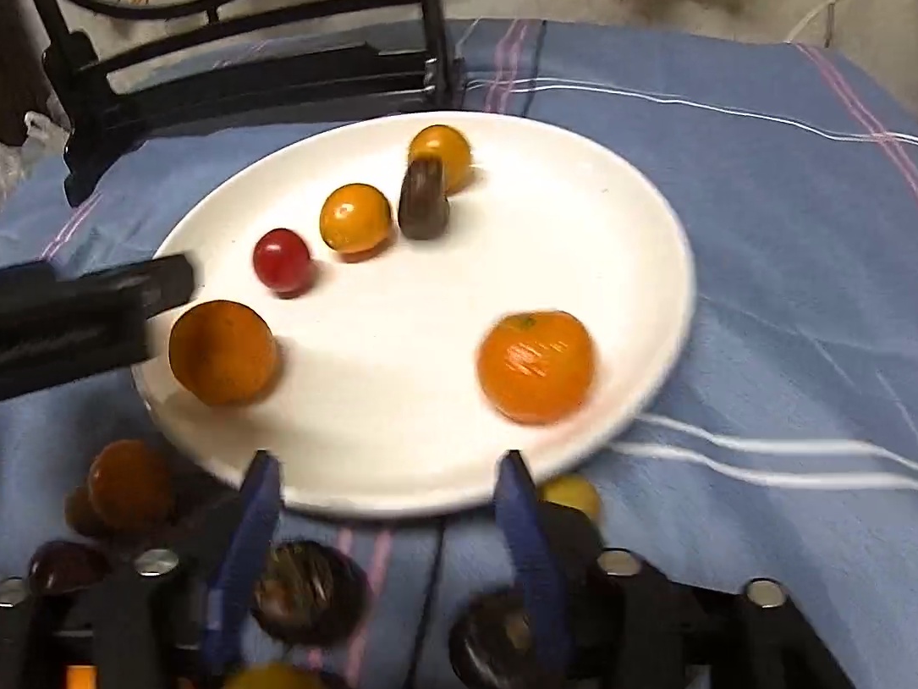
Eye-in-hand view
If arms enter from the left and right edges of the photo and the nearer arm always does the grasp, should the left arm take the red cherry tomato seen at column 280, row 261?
yes

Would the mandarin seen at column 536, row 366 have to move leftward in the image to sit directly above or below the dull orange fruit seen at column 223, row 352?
yes

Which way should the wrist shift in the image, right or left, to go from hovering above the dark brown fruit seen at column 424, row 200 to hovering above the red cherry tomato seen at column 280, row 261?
left

